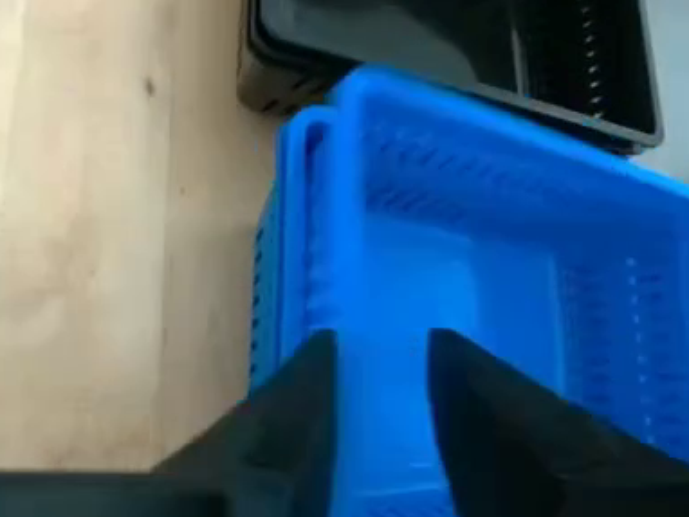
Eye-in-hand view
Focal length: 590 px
Is the blue basket at (453, 220) positioned left of the gripper? no
In the image, is the blue basket at (453, 220) down or up with respect to the black basket at (496, 8)? down
Does the hand show up to the left of the black basket at (496, 8) in the frame? yes
If the gripper were moved 40 cm forward, would its fingertips pass beyond the black basket at (496, 8)? yes
